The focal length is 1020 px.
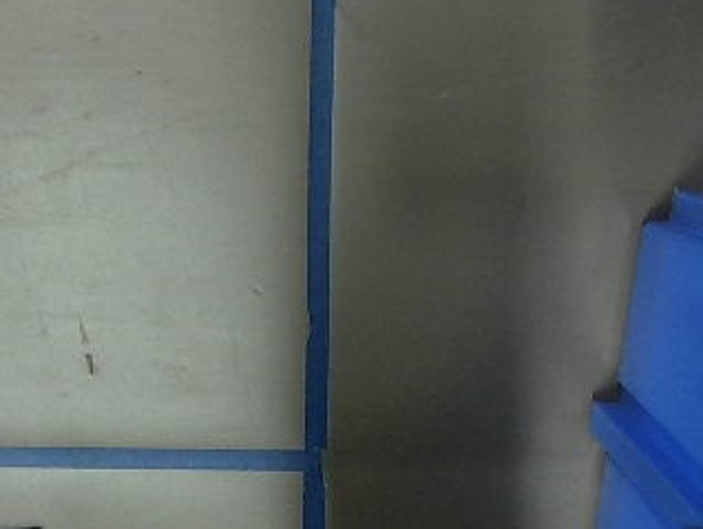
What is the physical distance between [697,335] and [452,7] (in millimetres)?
163

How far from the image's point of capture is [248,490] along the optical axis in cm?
46.8

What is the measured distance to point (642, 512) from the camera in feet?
1.384

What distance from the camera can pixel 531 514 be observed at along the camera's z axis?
0.477m

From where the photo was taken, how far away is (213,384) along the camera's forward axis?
457 mm

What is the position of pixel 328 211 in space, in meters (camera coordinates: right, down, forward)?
(-0.010, -0.023, 0.444)

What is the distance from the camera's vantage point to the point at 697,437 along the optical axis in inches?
14.87

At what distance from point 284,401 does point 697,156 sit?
20.7 cm

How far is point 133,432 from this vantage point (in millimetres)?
460

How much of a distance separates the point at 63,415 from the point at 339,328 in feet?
0.430

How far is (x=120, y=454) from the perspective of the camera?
461mm

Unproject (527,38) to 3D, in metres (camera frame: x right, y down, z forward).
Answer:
(0.073, -0.095, 0.434)

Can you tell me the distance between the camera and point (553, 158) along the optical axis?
1.459ft

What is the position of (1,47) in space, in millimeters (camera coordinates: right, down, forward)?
(-150, -93, 423)

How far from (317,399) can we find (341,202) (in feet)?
0.294

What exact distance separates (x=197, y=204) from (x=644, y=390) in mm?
201

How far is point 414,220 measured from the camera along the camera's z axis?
44.7cm

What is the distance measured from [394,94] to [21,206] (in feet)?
0.556
